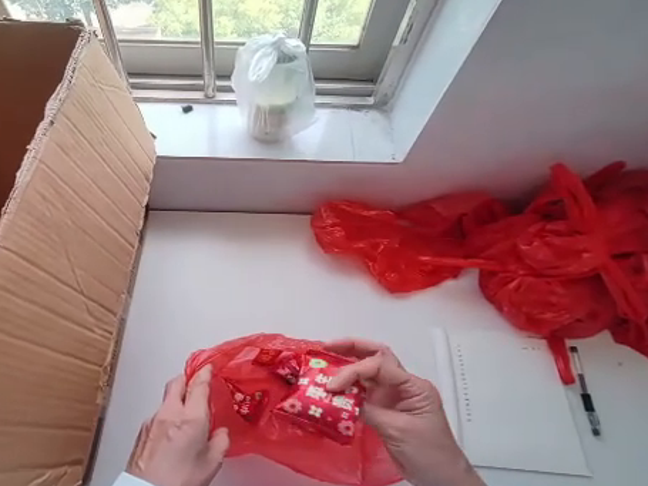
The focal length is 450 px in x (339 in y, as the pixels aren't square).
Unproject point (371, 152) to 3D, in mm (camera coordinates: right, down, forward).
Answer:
(63, -171, 677)

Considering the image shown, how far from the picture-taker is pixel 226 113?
71.0cm

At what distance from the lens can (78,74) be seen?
36.2 centimetres

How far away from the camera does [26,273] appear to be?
264 mm

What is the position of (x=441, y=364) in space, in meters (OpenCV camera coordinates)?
(0.156, 0.222, 0.657)

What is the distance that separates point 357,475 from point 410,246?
43.3 cm

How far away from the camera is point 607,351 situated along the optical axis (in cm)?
74.4

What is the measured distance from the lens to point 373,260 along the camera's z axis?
69.6 centimetres

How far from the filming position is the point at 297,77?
537mm

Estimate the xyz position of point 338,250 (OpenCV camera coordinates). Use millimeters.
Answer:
(18, 15, 696)

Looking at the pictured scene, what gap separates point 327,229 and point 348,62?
0.35 meters

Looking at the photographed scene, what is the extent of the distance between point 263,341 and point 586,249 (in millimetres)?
456

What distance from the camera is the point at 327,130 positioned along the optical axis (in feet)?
2.29

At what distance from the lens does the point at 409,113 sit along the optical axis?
0.68 meters

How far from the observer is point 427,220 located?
775 mm

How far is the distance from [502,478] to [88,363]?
510 millimetres
